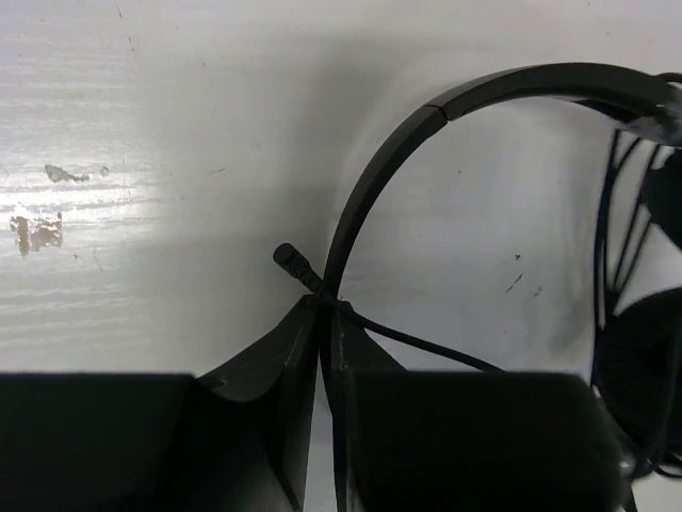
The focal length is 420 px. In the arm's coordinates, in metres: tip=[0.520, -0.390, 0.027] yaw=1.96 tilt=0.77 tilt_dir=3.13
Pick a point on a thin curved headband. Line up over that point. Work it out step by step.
Thin curved headband: pixel (635, 98)
Spot straight below the gripper: (322, 305)
Gap right in the image ~ 0.066 m
Gap up in the image ~ 0.065 m
Image right, in the arm's axes = (cos(yaw), sin(yaw)) = (cos(1.96), sin(1.96)) = (-0.379, 0.925)
Image up, in the arm's axes = (-sin(yaw), cos(yaw)) = (-0.925, -0.379)
Move = gap right * image right + gap up * image up = 0.066 * (-0.379, 0.925) + 0.065 * (-0.925, -0.379) = (-0.085, 0.036) m
Target = tip + move = (0.520, -0.390) + (-0.085, 0.036) = (0.435, -0.354) m
Distance to move = sqrt((-0.085)**2 + 0.036**2) = 0.092 m
Already lined up (within 0.02 m)? 0.092 >= 0.02, so no
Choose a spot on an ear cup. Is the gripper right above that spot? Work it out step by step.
Ear cup: pixel (635, 340)
Spot straight below the gripper: (322, 305)
Gap right in the image ~ 0.108 m
Gap up in the image ~ -0.013 m
Image right, in the arm's axes = (cos(yaw), sin(yaw)) = (cos(1.96), sin(1.96)) = (-0.379, 0.925)
Image up, in the arm's axes = (-sin(yaw), cos(yaw)) = (-0.925, -0.379)
Move = gap right * image right + gap up * image up = 0.108 * (-0.379, 0.925) + (-0.013) * (-0.925, -0.379) = (-0.029, 0.105) m
Target = tip + move = (0.520, -0.390) + (-0.029, 0.105) = (0.491, -0.285) m
Distance to move = sqrt((-0.029)**2 + 0.105**2) = 0.109 m
Lined up (within 0.02 m)? 0.109 >= 0.02, so no
